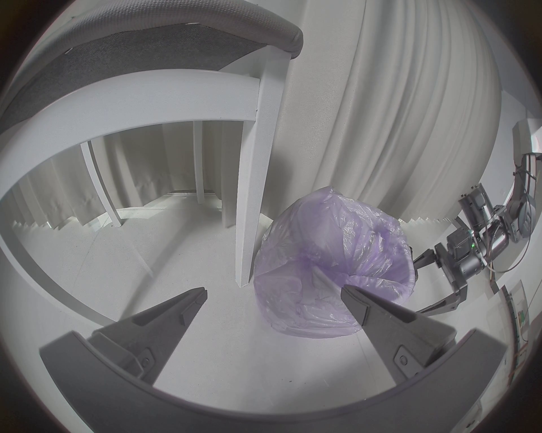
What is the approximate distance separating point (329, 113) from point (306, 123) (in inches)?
2.39

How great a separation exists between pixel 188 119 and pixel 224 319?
0.355 metres

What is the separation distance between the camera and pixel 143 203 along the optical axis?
43.1 centimetres

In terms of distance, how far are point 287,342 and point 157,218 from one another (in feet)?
1.847

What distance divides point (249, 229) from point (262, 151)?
10.8 centimetres

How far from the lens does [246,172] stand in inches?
5.94

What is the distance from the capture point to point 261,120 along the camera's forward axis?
117 mm

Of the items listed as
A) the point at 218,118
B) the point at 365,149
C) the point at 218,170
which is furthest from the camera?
the point at 218,170

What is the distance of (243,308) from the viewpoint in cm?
29.9

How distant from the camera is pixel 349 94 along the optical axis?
298 millimetres

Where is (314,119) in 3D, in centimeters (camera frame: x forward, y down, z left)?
(30.9, -23.8, -10.9)

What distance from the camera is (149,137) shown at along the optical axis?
0.349 meters

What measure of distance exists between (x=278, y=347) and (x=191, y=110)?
39.9cm

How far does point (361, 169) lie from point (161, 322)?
1.728ft

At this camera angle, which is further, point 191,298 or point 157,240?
point 157,240

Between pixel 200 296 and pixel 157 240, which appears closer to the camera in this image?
pixel 200 296

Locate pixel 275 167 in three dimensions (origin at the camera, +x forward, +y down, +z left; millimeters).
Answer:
(423, -145, -16)

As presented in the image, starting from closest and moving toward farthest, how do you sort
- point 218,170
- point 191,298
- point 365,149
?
point 191,298, point 365,149, point 218,170

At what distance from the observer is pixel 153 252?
353mm

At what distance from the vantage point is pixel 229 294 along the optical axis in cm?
31.9

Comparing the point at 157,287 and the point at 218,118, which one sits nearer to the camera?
the point at 218,118

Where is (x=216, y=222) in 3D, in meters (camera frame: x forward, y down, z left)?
(0.490, 0.023, 0.187)

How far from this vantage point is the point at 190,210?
1.695 feet
